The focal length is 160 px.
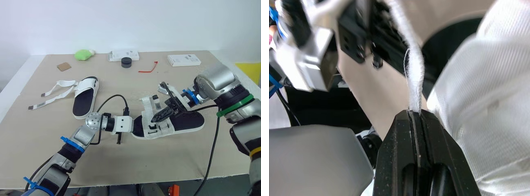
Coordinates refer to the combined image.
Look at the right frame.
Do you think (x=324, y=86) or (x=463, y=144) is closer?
(x=463, y=144)

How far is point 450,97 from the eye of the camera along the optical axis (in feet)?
0.32

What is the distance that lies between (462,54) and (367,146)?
11.52 inches

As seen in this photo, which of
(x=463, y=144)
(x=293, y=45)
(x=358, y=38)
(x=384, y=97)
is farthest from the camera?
(x=384, y=97)

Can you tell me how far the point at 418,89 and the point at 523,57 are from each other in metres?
0.06

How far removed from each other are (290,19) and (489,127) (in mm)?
127

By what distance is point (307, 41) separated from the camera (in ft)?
0.36

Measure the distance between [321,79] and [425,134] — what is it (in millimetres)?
92

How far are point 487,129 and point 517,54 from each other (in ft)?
0.14

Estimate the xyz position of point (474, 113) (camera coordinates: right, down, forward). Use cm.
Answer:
(4.0, 0.8, 8.3)

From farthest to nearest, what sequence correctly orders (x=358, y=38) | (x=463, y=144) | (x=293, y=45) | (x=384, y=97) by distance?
1. (x=384, y=97)
2. (x=358, y=38)
3. (x=293, y=45)
4. (x=463, y=144)

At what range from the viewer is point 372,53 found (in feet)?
0.52

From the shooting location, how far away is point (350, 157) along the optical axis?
0.929 feet

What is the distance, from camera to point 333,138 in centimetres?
29.1

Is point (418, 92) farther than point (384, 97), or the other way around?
point (384, 97)

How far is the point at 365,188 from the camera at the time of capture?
0.878ft

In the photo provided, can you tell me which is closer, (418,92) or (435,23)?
(418,92)

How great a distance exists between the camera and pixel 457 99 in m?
0.09

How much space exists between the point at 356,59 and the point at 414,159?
0.12m

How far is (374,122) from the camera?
0.28m

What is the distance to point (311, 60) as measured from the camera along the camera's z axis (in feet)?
0.35

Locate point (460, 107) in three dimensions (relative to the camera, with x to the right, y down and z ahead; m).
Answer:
(0.035, 0.005, 0.090)

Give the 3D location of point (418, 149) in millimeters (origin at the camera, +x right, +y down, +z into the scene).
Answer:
(7, 20, 60)
